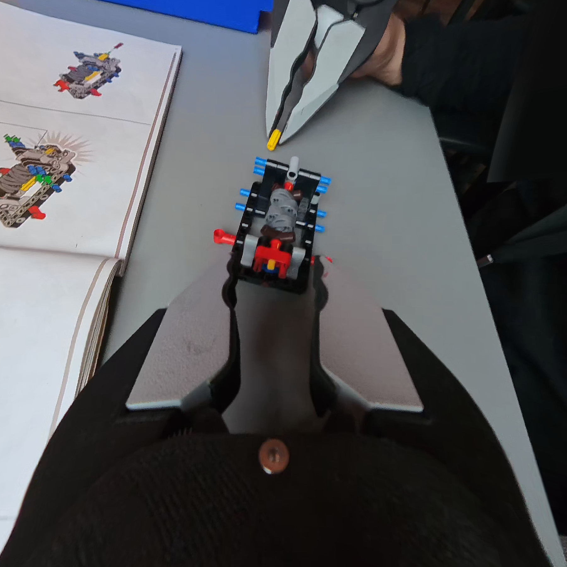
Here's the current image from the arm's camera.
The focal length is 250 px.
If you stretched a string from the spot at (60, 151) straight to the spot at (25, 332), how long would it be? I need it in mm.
138
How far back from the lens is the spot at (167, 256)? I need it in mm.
171
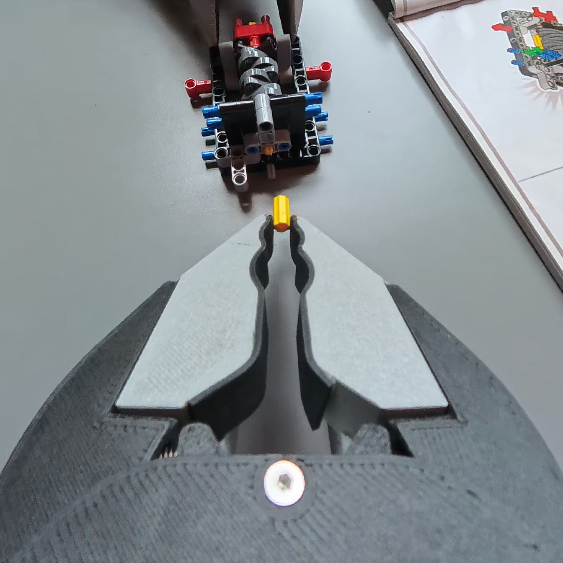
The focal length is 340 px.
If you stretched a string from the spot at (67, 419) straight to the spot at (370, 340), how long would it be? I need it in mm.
63
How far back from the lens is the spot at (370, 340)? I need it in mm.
80
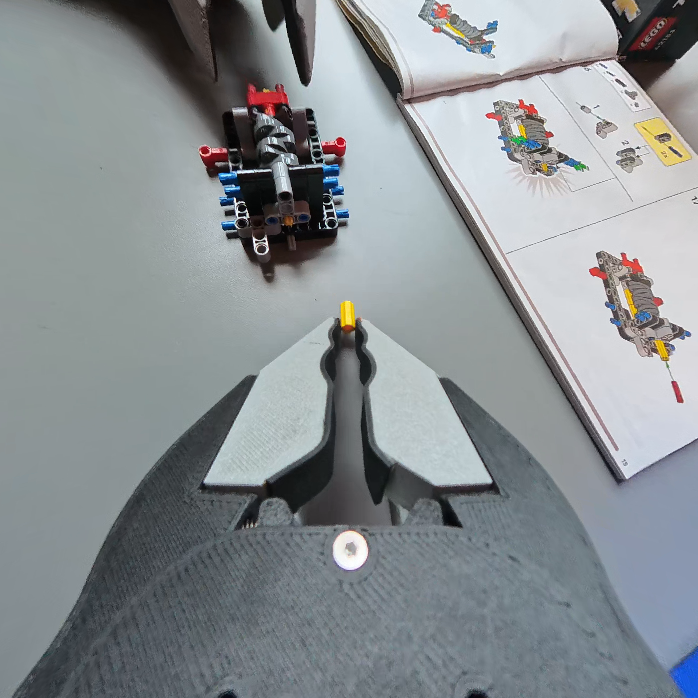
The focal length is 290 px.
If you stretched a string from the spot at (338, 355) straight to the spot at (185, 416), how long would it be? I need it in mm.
79
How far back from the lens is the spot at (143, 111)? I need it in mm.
186
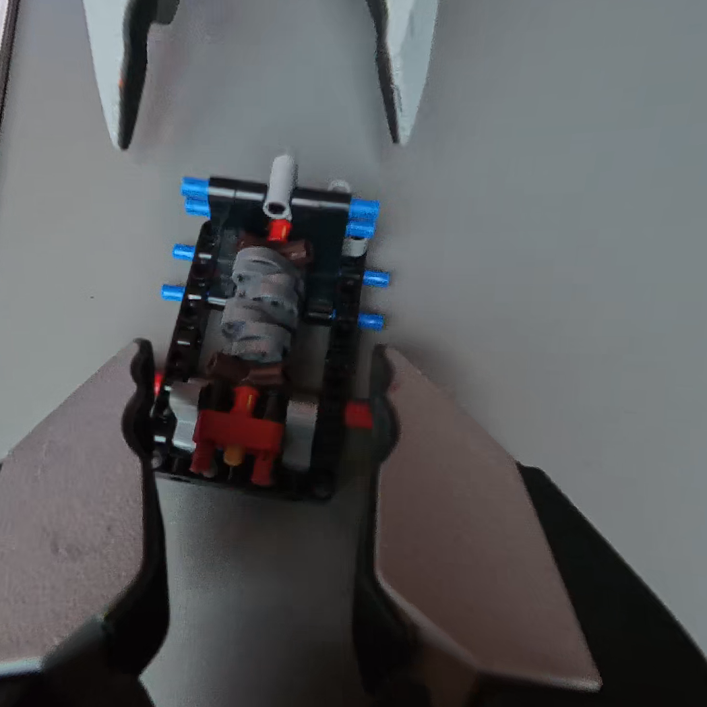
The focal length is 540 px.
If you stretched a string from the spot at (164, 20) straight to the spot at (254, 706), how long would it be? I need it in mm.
227
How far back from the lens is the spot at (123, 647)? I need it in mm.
63
